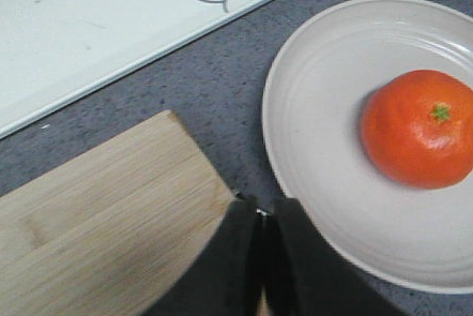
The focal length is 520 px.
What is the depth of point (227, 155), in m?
0.327
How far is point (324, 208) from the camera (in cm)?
32.0
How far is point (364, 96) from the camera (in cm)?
36.2
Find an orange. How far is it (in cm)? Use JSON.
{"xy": [424, 122], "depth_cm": 29.4}
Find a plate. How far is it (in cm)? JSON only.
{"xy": [469, 237], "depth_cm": 32.5}
